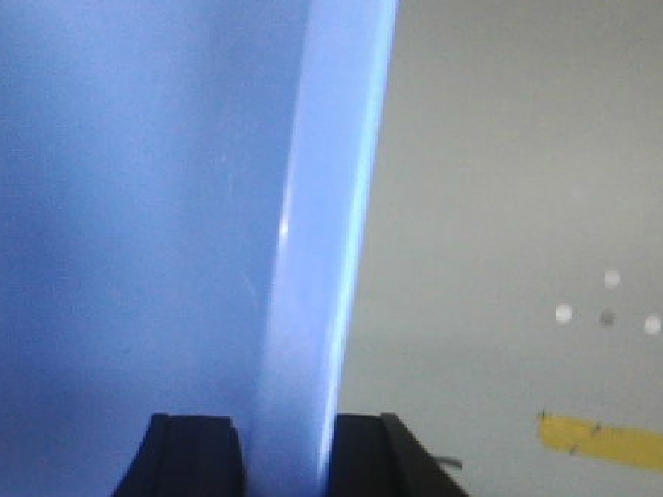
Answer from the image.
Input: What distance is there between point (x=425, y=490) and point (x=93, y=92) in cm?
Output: 13.3
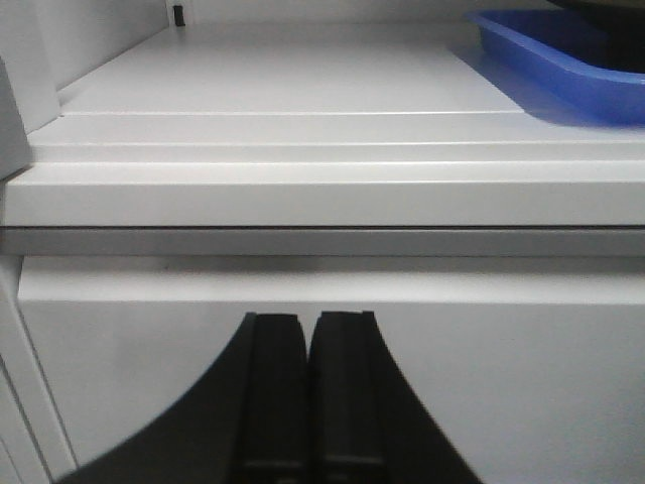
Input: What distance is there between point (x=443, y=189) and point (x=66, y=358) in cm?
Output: 21.6
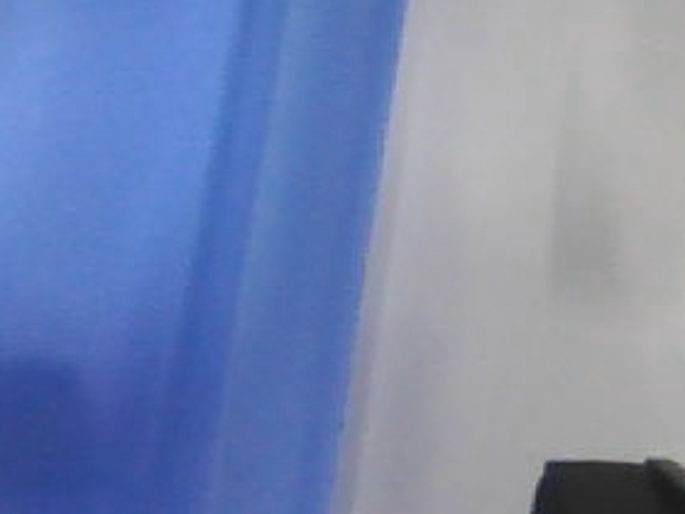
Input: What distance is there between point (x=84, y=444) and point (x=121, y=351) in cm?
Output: 2.2
